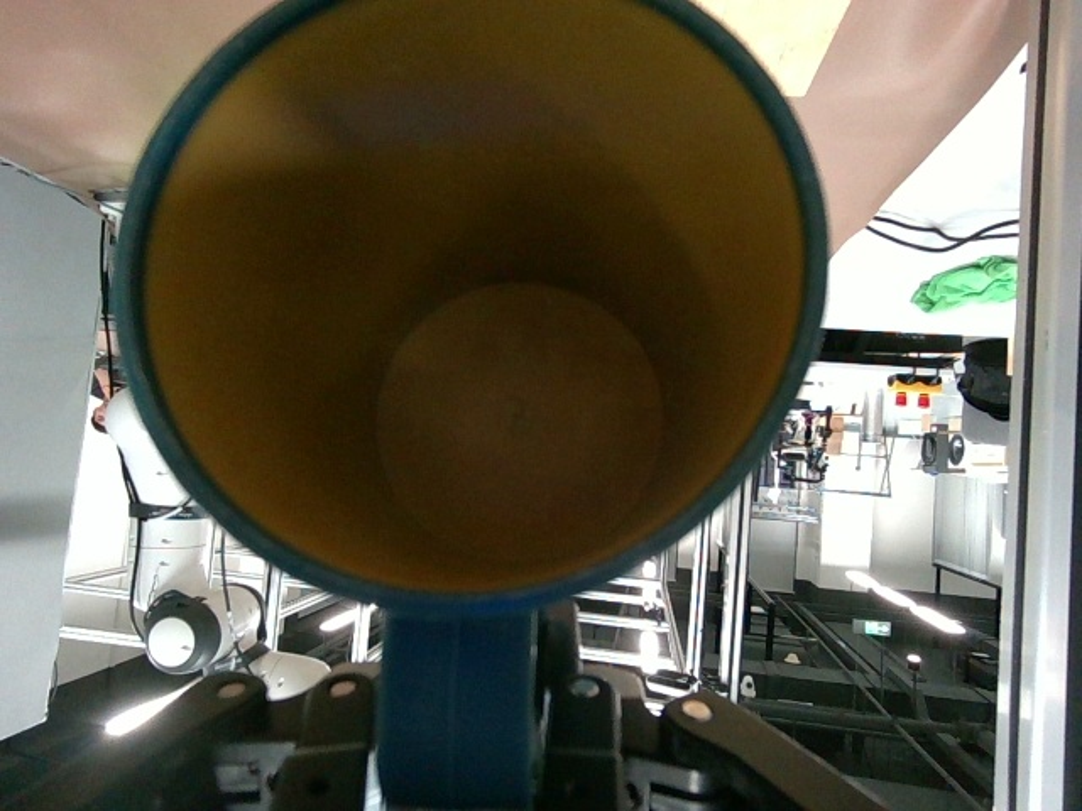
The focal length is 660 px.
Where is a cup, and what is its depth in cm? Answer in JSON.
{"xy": [464, 304], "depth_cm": 15.2}
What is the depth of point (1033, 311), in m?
0.392
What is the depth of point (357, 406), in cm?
13.7
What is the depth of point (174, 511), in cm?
98.3
